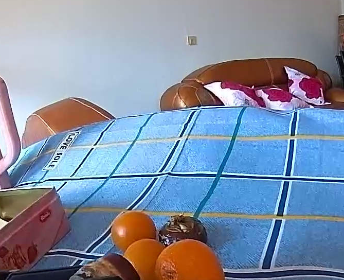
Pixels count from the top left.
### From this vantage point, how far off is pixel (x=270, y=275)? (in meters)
0.185 m

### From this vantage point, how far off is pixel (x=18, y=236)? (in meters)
0.255 m

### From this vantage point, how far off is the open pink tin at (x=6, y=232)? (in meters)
0.245 m

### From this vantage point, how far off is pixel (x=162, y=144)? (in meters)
0.456 m

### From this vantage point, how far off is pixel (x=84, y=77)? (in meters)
2.451 m

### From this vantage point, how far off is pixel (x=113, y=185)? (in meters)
0.400 m

